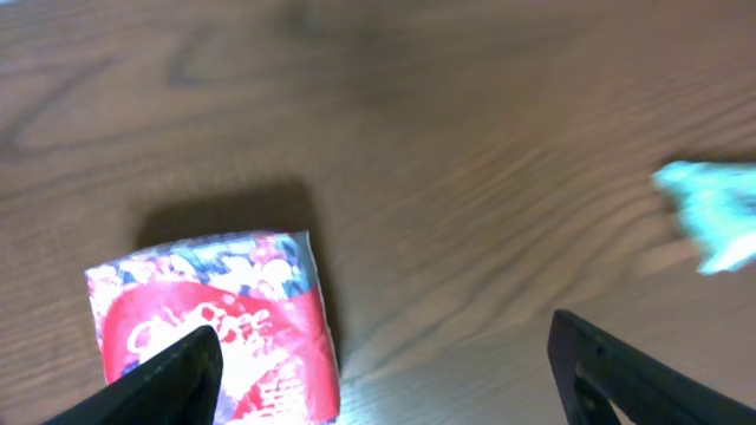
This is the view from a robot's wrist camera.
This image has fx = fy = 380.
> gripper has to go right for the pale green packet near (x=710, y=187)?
yep
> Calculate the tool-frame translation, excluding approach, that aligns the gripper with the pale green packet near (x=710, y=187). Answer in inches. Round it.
The gripper should go 10 inches to the right and 1 inch down.
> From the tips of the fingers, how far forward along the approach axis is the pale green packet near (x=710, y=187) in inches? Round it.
About 8 inches, forward only.
